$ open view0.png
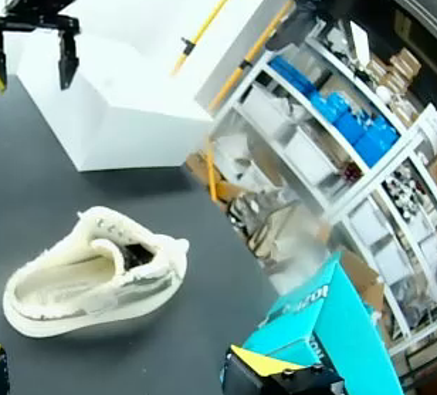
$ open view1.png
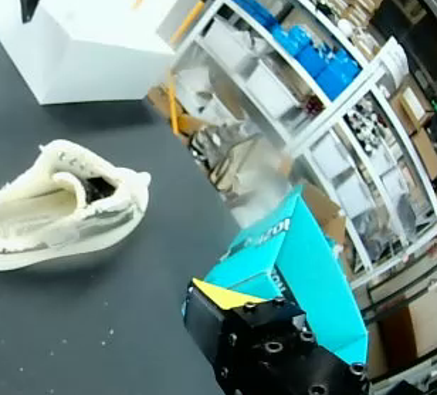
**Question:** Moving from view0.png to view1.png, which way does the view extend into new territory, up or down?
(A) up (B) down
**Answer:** B

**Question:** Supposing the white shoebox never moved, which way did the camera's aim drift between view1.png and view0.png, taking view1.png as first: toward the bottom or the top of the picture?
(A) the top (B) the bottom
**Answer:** A

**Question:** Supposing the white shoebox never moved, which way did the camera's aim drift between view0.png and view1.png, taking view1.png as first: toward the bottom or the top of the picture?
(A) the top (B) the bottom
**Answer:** A

